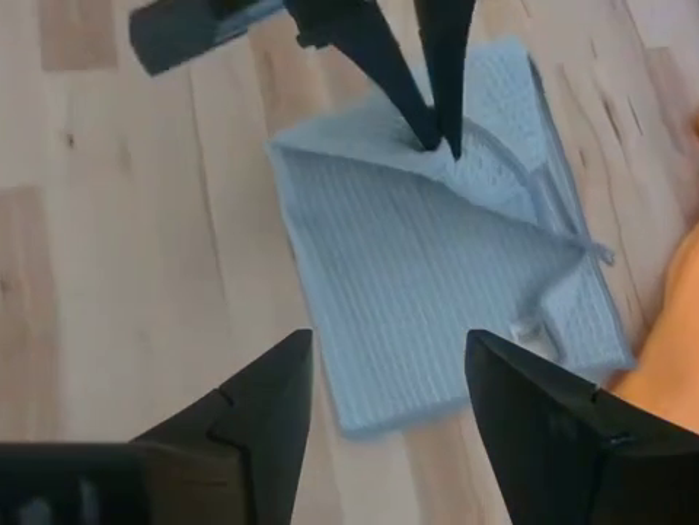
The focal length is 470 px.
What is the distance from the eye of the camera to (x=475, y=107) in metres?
0.317

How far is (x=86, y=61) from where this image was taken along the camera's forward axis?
30.3 centimetres

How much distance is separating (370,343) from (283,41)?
215mm

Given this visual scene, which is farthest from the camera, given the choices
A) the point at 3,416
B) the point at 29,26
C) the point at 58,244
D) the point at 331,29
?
the point at 29,26

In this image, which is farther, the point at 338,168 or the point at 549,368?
the point at 338,168

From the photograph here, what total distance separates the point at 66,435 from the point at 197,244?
4.94 inches

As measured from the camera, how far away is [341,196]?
1.007 ft

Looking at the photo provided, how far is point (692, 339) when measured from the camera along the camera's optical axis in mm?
291

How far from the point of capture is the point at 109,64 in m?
0.305

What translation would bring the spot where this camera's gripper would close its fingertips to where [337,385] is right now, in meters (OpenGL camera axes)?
(-0.017, -0.054, -0.170)

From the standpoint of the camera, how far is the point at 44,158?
0.284m

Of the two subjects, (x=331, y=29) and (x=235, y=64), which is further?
(x=235, y=64)

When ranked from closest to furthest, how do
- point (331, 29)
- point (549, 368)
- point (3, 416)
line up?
point (549, 368) < point (331, 29) < point (3, 416)

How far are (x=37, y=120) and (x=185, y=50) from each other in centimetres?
19.1

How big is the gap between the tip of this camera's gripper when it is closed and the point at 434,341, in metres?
0.192

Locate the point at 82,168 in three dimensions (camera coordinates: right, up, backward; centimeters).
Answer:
(-16.4, 5.8, -28.7)

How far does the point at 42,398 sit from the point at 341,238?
7.53 inches

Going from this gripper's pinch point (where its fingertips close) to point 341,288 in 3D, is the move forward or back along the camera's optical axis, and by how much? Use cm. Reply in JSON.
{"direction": "forward", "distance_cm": 18.4}

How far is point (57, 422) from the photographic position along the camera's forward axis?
0.253 m

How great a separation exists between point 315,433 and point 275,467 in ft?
0.691

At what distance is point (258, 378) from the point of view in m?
0.078

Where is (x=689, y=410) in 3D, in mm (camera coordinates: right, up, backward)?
(202, -88, -278)

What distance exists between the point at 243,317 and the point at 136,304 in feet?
0.205

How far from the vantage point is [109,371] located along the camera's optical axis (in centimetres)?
26.3

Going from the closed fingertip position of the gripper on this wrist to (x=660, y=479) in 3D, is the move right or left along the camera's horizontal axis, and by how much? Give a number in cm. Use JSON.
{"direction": "right", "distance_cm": 2.3}

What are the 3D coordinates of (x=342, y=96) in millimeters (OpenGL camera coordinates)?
(-5, 113, -324)
